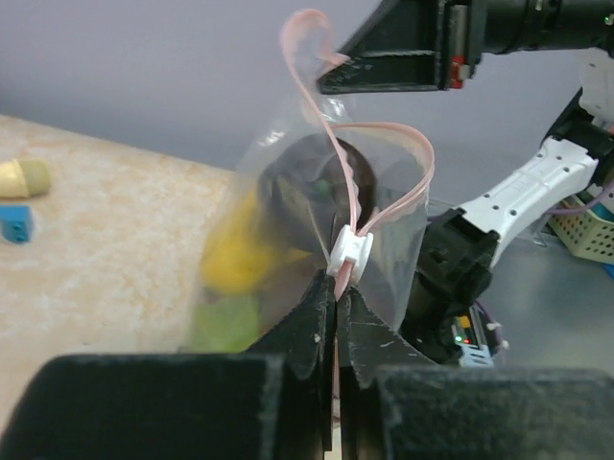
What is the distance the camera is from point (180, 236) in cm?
55.5

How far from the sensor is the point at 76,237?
0.52 m

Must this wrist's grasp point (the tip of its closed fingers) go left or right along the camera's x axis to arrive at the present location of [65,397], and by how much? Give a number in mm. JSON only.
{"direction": "left", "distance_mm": 29}

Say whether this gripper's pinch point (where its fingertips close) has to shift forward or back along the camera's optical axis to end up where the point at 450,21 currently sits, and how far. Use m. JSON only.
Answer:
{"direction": "forward", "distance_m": 0.098}

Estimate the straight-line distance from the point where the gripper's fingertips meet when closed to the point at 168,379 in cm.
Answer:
11.7

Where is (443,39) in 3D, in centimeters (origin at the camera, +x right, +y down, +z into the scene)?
(8.7, -12.1, 25.6)

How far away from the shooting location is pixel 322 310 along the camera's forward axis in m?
0.10

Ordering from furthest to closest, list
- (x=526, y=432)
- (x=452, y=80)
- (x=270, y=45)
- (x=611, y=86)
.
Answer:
(x=270, y=45) > (x=611, y=86) > (x=452, y=80) > (x=526, y=432)

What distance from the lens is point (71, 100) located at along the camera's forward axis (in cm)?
73.9

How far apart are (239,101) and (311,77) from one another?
464 millimetres

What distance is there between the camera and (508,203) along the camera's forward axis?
1.444 ft

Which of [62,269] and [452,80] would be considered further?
[62,269]

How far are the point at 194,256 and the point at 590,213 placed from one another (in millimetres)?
639

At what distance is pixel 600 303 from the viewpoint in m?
0.62

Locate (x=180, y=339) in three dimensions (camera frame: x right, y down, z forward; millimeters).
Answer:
(-128, 112, 432)

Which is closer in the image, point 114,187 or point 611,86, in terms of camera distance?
point 611,86

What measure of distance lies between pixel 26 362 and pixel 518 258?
0.68m

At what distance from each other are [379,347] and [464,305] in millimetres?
391

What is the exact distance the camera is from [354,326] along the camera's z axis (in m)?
0.09

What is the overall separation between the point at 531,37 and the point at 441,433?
1.027 ft

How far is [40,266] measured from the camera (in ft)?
1.54

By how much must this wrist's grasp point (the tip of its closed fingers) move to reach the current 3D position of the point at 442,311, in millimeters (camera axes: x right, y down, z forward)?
(140, 71, 298)

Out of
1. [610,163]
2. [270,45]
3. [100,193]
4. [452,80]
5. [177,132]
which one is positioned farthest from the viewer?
[177,132]

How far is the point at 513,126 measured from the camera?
2.233ft

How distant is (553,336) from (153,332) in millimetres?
507

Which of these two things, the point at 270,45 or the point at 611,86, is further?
the point at 270,45

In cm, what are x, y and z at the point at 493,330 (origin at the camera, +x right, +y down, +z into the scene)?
(24.3, 13.0, 52.1)
